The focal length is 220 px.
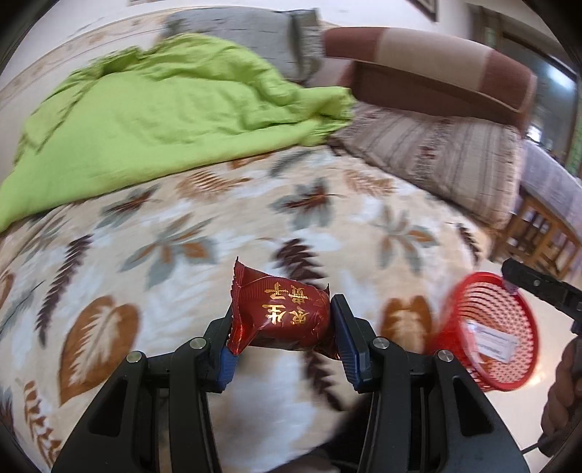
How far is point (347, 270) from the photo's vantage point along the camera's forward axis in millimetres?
285

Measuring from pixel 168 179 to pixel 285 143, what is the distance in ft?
1.093

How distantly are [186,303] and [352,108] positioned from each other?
80.7 cm

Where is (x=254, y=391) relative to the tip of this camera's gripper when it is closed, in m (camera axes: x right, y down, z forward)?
(-0.033, 0.101, 0.038)

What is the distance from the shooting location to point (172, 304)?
0.227 meters

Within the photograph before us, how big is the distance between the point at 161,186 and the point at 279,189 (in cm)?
26.7

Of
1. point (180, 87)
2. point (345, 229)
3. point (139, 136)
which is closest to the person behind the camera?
point (345, 229)

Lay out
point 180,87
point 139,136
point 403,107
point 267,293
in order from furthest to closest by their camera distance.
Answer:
point 403,107 → point 180,87 → point 139,136 → point 267,293

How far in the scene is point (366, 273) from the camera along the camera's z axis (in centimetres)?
28.1

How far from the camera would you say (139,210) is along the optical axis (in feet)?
1.178

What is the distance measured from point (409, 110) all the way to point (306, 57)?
465mm

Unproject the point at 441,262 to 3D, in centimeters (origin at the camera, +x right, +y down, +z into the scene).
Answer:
(25.2, 3.3, 30.9)

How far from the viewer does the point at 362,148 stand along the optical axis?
0.590m

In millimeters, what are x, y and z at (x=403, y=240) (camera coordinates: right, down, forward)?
(187, -3, 337)

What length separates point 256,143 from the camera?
54.7cm

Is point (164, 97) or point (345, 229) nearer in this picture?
point (345, 229)

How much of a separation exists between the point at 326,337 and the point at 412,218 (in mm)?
369

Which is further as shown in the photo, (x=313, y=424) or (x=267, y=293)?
(x=313, y=424)

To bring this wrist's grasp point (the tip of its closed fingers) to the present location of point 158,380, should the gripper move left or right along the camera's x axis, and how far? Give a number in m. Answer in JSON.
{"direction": "left", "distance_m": 0.048}

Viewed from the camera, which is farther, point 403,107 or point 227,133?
point 403,107

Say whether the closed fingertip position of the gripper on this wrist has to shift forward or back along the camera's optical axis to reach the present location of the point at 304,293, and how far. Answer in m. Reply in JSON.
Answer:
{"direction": "back", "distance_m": 0.025}

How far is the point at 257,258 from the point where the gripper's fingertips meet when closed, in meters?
0.171

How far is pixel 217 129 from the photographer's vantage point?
0.553 metres

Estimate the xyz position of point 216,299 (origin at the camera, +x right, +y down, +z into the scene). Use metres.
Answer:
(-0.084, 0.065, 0.239)

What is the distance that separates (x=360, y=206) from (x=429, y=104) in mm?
564

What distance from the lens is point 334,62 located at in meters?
0.723

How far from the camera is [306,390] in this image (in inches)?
6.90
